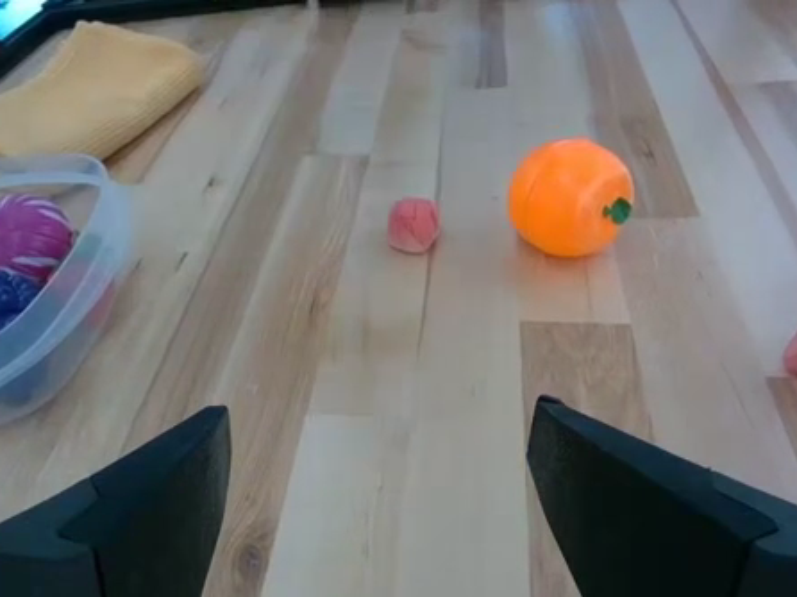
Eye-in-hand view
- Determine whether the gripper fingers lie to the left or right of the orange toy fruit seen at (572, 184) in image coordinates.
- left
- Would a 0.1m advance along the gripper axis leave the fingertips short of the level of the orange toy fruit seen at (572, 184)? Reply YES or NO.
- YES
